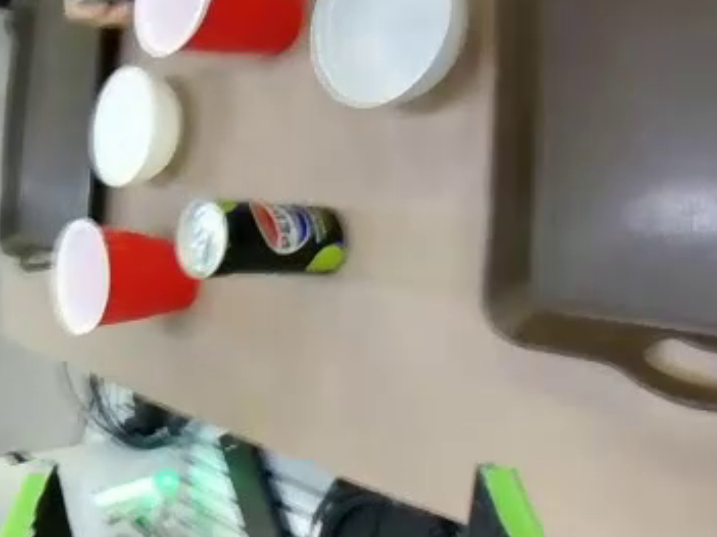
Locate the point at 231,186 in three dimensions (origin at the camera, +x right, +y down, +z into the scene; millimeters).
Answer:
(-109, -71, 635)

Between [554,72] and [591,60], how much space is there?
1.00 inches

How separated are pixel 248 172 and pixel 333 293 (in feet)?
0.462

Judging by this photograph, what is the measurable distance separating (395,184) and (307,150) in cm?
9.3

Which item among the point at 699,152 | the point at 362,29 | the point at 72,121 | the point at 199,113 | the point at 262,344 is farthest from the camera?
the point at 72,121

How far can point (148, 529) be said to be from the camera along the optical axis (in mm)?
910

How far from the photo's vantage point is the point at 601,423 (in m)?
0.410

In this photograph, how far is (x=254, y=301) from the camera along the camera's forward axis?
24.05 inches

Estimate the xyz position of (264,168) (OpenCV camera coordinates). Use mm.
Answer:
(-76, -83, 605)

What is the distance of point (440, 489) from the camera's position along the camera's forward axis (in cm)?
48.3

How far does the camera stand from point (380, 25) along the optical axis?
521 mm

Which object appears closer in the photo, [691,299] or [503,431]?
[691,299]

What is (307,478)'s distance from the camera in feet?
2.558

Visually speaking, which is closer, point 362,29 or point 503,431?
point 503,431

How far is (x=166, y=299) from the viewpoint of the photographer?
0.645m

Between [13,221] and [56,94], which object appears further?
[13,221]

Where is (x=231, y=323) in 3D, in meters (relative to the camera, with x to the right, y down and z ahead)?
(-0.109, 0.048, 0.633)

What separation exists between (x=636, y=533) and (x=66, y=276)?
508 mm

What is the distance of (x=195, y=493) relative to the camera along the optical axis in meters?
0.899

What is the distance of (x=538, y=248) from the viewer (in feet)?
1.432

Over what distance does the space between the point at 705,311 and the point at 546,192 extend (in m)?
0.119

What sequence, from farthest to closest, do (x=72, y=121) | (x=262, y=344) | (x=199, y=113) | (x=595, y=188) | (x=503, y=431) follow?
(x=72, y=121) → (x=199, y=113) → (x=262, y=344) → (x=503, y=431) → (x=595, y=188)

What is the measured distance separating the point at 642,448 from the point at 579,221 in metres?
0.134
